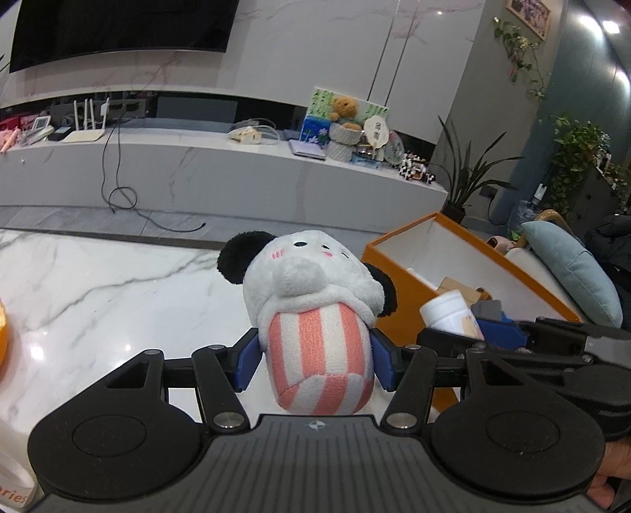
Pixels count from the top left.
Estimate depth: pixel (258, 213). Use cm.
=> 126.6
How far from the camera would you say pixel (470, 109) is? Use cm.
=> 137.4
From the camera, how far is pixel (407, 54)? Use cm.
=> 113.8
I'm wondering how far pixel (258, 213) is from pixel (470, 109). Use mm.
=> 1338
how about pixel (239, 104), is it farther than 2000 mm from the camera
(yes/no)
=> no
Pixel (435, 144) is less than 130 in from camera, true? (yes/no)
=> yes
